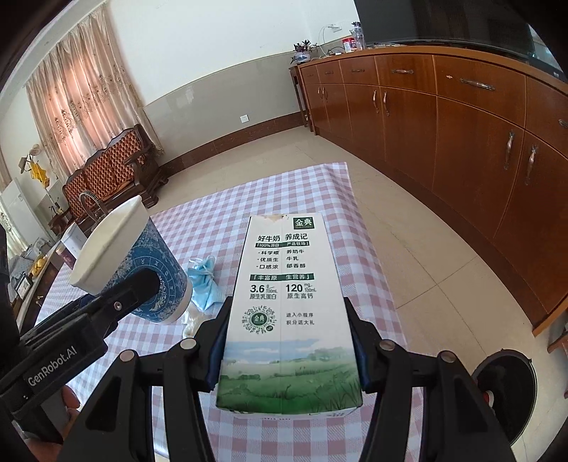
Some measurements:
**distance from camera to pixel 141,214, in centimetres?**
11.5 centimetres

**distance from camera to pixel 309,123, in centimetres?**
204.1 centimetres

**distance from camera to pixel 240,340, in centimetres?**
8.2 centimetres

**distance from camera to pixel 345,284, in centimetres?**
23.2 centimetres

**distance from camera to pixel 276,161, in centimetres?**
171.9 centimetres

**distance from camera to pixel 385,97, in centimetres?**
80.7 centimetres

